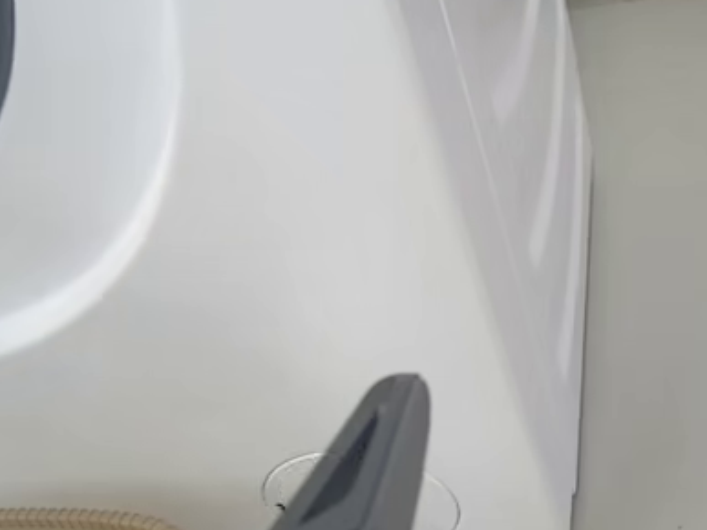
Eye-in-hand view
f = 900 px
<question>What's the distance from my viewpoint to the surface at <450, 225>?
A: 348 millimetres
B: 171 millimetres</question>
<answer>A: 348 millimetres</answer>
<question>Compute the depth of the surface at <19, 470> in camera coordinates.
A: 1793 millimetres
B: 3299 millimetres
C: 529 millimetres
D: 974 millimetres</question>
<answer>C: 529 millimetres</answer>
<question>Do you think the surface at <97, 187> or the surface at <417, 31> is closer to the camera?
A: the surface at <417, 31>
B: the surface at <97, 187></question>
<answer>A: the surface at <417, 31></answer>
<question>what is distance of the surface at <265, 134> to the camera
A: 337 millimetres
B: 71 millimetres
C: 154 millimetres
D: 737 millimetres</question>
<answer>A: 337 millimetres</answer>
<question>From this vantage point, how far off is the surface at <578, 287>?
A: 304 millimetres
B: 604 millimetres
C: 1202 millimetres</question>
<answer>B: 604 millimetres</answer>
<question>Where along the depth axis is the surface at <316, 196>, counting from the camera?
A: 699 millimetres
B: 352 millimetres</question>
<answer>B: 352 millimetres</answer>
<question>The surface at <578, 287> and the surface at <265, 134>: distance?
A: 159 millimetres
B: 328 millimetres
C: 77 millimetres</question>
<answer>B: 328 millimetres</answer>
